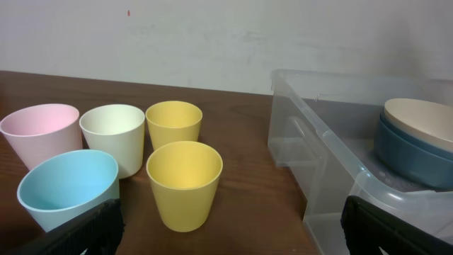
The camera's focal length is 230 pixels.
Measuring each object's horizontal distance from the right edge of the image, which is closer, the yellow cup located at (x=185, y=163) or the pale white cup located at (x=112, y=123)? Answer: the yellow cup
Turning the image 90 degrees counterclockwise, in which half would the container located at (x=328, y=105) land, top or bottom? Answer: top
From the camera's view, which side of the yellow cup located at (x=185, y=163) should I push, right or left, to slide it toward the pale white cup located at (x=112, y=123)? Answer: right
